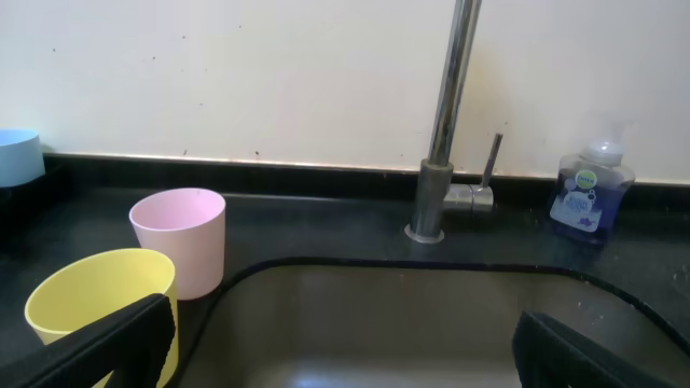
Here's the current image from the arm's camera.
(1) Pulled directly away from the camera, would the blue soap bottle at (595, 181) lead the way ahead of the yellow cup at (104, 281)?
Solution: yes
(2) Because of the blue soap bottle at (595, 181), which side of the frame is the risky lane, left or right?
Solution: right
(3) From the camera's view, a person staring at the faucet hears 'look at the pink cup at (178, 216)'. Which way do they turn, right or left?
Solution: left
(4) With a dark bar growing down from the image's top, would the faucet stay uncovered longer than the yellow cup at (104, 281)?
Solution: no
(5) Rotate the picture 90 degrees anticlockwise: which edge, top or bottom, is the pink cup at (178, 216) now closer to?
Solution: bottom
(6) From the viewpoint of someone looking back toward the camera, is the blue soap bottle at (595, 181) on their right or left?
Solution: left
